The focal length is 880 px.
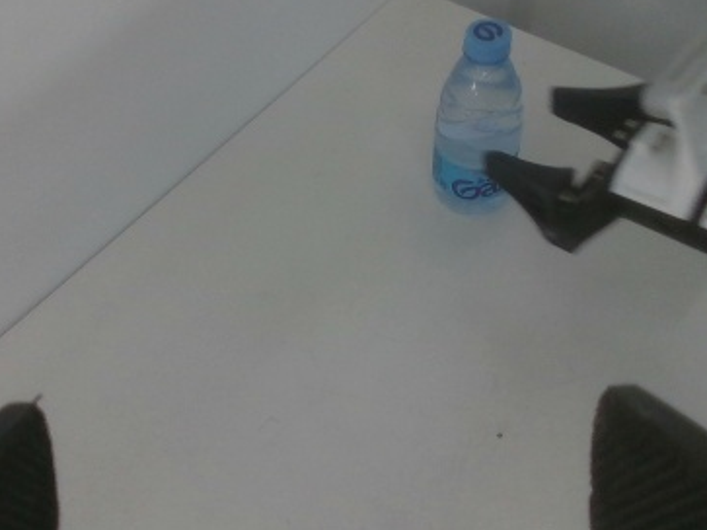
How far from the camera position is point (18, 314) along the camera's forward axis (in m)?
0.677

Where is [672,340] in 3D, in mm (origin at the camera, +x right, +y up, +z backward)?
(221, -52, -635)

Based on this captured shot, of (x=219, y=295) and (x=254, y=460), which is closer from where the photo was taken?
(x=254, y=460)

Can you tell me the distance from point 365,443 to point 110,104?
1.003 feet

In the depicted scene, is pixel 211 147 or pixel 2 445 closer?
pixel 2 445

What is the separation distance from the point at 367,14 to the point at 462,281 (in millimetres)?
326

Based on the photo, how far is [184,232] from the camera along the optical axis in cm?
72.8

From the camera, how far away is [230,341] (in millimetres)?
663

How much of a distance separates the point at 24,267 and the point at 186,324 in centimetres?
13.0

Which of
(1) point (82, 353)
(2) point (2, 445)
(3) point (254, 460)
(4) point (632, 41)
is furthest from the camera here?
(4) point (632, 41)

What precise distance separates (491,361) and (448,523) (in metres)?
0.121

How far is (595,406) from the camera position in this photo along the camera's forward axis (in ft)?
2.001

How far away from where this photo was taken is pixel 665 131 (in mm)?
512

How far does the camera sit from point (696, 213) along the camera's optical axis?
516mm

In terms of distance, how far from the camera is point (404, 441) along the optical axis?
606 millimetres

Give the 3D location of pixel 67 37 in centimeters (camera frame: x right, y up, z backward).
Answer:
(-19.1, 15.1, -57.3)

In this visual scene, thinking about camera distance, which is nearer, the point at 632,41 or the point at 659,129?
the point at 659,129

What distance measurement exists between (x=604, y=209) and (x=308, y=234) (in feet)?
0.818

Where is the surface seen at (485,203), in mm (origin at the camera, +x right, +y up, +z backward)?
(103, 48, -696)

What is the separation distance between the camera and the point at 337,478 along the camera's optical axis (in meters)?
0.593

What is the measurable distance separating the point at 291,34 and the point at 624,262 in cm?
34.3

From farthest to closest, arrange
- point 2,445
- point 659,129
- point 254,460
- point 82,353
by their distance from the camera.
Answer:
1. point 82,353
2. point 254,460
3. point 659,129
4. point 2,445

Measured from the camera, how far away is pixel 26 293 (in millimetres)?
670
